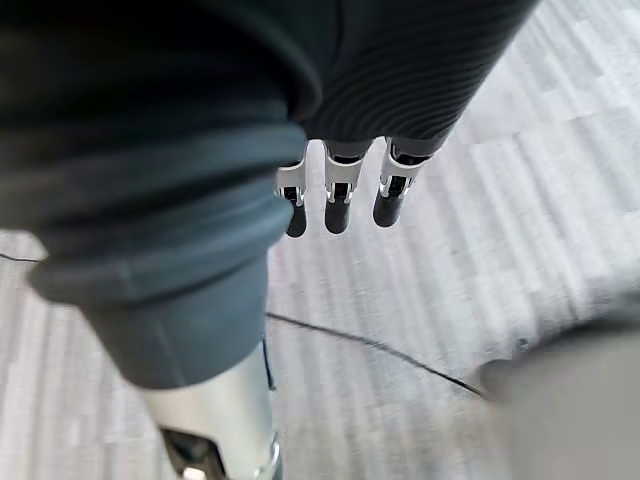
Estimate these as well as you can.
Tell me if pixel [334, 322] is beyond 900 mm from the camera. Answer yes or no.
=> no
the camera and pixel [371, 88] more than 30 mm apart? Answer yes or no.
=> yes
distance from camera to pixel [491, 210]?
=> 572 mm
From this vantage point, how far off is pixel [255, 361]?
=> 70 mm
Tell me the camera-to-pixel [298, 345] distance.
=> 575 mm
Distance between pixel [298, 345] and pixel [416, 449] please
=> 254 mm
